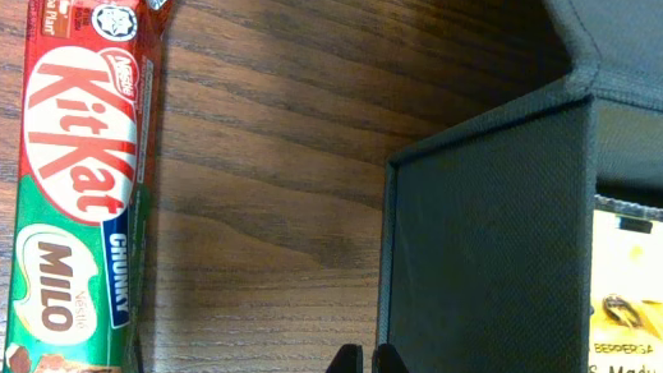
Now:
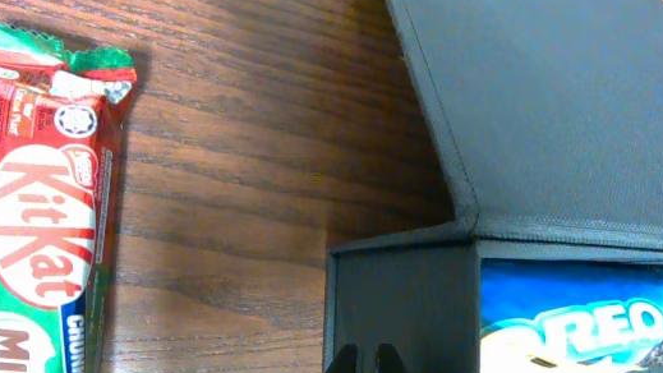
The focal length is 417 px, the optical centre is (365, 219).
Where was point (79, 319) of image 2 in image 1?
[122, 239]
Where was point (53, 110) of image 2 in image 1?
[90, 9]
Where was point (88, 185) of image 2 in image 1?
[129, 95]
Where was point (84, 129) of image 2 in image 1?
[124, 32]
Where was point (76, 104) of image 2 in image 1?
[114, 3]
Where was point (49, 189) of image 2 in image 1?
[88, 96]
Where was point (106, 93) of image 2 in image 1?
out of view
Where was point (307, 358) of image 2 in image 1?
[352, 298]
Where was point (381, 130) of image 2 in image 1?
[437, 59]
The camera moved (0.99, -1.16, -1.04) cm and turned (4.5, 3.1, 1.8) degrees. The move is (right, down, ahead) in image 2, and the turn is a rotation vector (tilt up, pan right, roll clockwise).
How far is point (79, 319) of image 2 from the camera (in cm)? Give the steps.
In image 1: (122, 239)
Lens distortion: small
Corrected for the turn = (122, 239) rotated by (-4.5, -3.1, -1.8) degrees = (90, 282)
Disparity in y = 282 - 319 = -37 px
Pixels from centre = 282 - 219 = 63 px
Depth = (focal length · move down - pixels from centre · move ahead) / disparity = (417 · (-1.16) - 63 · (-1.04)) / (-37) = (-483.72 - (-65.52)) / (-37) = -418.2 / (-37) = 11.3 cm
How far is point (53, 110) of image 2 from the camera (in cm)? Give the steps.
In image 1: (90, 9)
Lens distortion: small
Corrected for the turn = (90, 9) rotated by (-4.5, -3.1, -1.8) degrees = (61, 51)
Disparity in y = 51 - 110 = -59 px
Pixels from centre = 51 - 219 = -168 px
Depth = (focal length · move down - pixels from centre · move ahead) / disparity = (417 · (-1.16) - (-168) · (-1.04)) / (-59) = (-483.72 - 174.72) / (-59) = -658.44 / (-59) = 11.2 cm
